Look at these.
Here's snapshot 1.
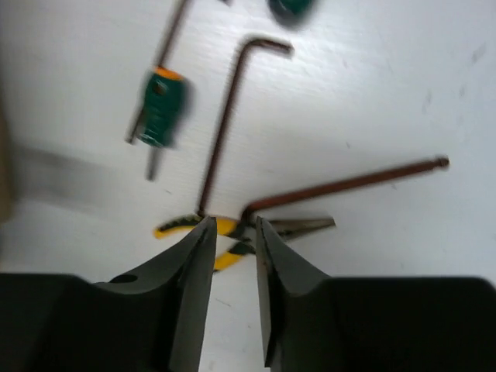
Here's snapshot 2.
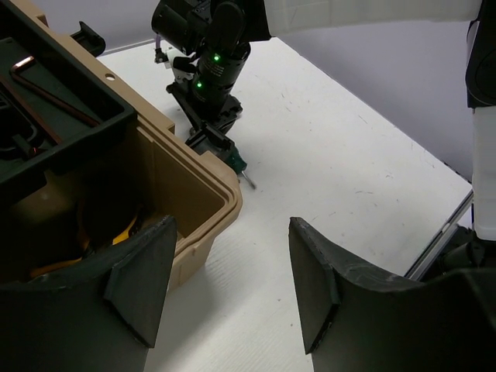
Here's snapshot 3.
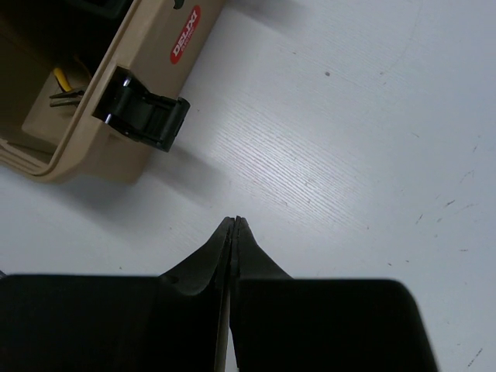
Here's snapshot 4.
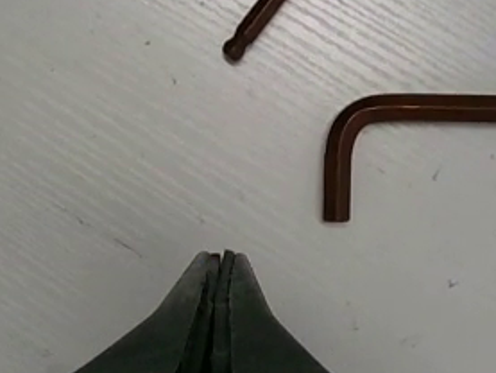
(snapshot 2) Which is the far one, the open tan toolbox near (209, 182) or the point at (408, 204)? point at (408, 204)
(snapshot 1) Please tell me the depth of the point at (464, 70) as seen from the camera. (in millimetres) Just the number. 220
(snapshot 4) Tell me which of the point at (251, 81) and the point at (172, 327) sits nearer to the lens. point at (172, 327)
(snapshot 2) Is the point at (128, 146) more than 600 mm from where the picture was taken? No.
